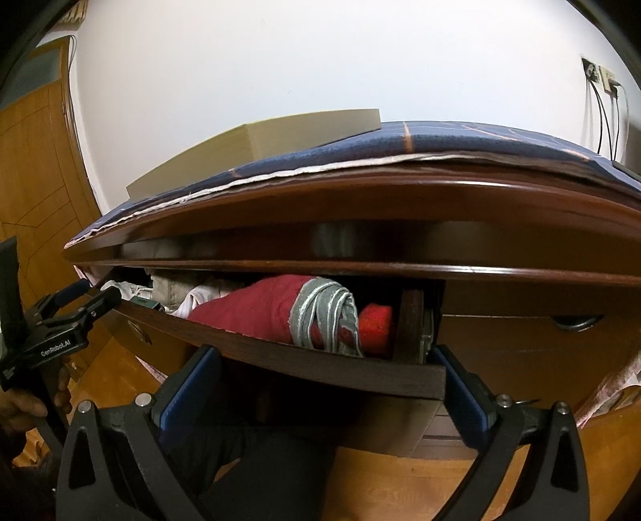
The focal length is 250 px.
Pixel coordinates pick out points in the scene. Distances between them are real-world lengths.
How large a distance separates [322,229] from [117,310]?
0.175 meters

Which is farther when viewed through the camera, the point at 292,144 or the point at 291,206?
the point at 292,144

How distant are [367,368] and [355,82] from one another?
57.2 centimetres

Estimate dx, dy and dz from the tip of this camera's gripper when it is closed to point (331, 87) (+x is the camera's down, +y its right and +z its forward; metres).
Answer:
(-0.460, 0.018, 0.315)

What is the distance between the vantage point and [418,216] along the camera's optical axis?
8.3 cm

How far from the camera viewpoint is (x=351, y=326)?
0.116 m

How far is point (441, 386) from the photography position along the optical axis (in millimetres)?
74

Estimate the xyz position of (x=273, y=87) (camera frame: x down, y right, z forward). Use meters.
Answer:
(-0.456, -0.121, 0.470)

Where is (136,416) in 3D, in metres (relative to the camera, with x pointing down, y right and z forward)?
(0.044, -0.058, 0.051)

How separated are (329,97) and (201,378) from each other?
23.09 inches

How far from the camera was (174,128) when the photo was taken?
0.588 meters

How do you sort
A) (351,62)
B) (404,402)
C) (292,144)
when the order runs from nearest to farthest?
(404,402) < (292,144) < (351,62)

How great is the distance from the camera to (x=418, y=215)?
0.273 ft

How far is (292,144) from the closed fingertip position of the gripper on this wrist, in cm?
13.0

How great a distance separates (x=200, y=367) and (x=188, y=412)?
20 mm

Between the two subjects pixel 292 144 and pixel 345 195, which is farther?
pixel 292 144

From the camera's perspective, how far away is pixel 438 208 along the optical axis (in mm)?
79

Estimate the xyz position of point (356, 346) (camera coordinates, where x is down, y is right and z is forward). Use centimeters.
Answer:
(3.5, 1.6, 11.7)

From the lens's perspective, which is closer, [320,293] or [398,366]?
[398,366]

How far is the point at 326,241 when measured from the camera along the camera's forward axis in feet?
0.351

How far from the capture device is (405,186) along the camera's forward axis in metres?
0.078

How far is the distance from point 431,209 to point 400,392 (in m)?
0.065

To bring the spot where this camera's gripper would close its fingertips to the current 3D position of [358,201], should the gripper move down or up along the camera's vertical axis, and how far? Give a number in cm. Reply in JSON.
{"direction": "up", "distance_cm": 6.3}

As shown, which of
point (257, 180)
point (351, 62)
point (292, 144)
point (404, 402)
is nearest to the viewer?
point (404, 402)

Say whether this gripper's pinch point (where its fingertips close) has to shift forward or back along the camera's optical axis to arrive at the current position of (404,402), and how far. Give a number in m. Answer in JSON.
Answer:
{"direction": "back", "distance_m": 0.053}

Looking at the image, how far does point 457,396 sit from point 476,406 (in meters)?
0.014

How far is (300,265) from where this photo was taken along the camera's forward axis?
4.72 inches
